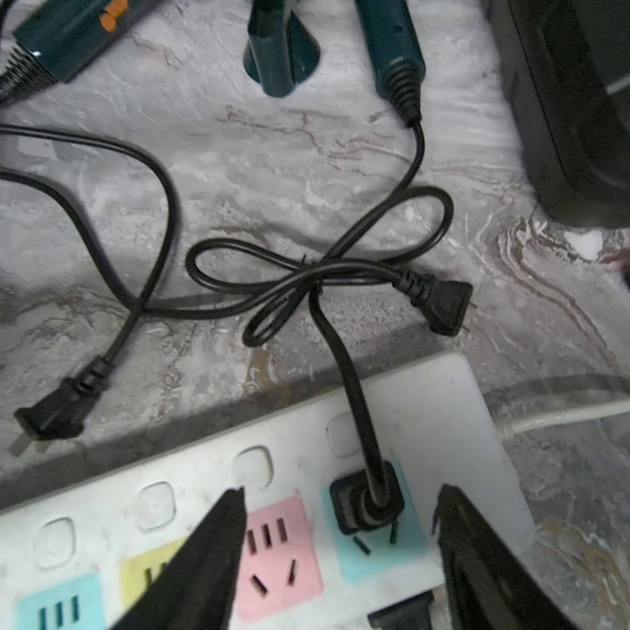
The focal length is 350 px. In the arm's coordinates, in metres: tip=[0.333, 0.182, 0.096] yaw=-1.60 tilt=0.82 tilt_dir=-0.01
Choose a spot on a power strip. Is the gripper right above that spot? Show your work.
Power strip: pixel (57, 563)
Spot straight below the gripper: (349, 490)
Gap right in the image ≈ -0.116 m
Gap up in the image ≈ -0.026 m
Image right, in the arm's axes = (cos(yaw), sin(yaw)) = (cos(-1.60), sin(-1.60)) = (-0.029, -1.000)
Image up, in the arm's axes = (-sin(yaw), cos(yaw)) = (1.000, -0.029)
Move = gap right × image right + gap up × image up = -0.116 × (-0.029, -1.000) + (-0.026) × (1.000, -0.029) = (-0.023, 0.117) m
New position = tip + move = (0.333, 0.182) + (-0.023, 0.117) = (0.310, 0.299) m
Length of the move = √((-0.023)² + 0.117²) = 0.119 m
Lined up (within 0.02 m)? 0.119 ≥ 0.02, so no
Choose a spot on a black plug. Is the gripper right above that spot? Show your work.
Black plug: pixel (50, 421)
Spot straight below the gripper: (349, 490)
Gap right in the image ≈ -0.138 m
Gap up in the image ≈ 0.025 m
Image right, in the arm's axes = (cos(yaw), sin(yaw)) = (cos(-1.60), sin(-1.60)) = (-0.029, -1.000)
Image up, in the arm's axes = (-sin(yaw), cos(yaw)) = (1.000, -0.029)
Move = gap right × image right + gap up × image up = -0.138 × (-0.029, -1.000) + 0.025 × (1.000, -0.029) = (0.029, 0.137) m
New position = tip + move = (0.333, 0.182) + (0.029, 0.137) = (0.362, 0.319) m
Length of the move = √(0.029² + 0.137²) = 0.140 m
Lined up (within 0.02 m)? 0.140 ≥ 0.02, so no
